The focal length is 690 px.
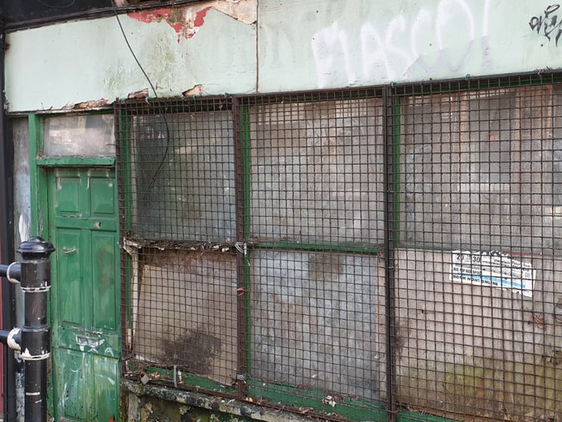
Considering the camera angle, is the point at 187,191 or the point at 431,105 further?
the point at 187,191

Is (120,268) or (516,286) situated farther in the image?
(120,268)

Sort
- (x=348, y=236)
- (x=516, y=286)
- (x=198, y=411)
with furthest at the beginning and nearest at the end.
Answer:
(x=198, y=411)
(x=348, y=236)
(x=516, y=286)

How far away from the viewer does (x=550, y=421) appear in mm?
3817

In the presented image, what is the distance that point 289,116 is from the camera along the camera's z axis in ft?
16.0

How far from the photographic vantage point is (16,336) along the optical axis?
3.14m

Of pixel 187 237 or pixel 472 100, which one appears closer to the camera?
pixel 472 100

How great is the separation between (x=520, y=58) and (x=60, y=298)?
15.2 feet

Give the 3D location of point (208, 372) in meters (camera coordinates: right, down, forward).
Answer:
(-0.55, 1.23, 5.41)

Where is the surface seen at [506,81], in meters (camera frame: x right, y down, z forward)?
(1.30, -0.74, 3.85)

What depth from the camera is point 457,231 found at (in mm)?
4145

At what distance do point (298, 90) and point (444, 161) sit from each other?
117 centimetres

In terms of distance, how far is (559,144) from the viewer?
3.76 meters

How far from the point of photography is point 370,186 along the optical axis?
448 centimetres

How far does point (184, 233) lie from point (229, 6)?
1778 mm

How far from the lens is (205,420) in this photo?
5446 mm

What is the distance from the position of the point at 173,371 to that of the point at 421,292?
2.29 m

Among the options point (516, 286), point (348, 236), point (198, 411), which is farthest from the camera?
point (198, 411)

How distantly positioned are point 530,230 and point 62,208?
4.28 metres

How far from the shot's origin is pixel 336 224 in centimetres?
468

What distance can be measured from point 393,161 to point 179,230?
1988mm

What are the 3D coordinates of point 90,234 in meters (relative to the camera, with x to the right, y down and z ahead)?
(-1.66, 0.20, 6.24)

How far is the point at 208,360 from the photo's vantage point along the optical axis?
17.7 ft
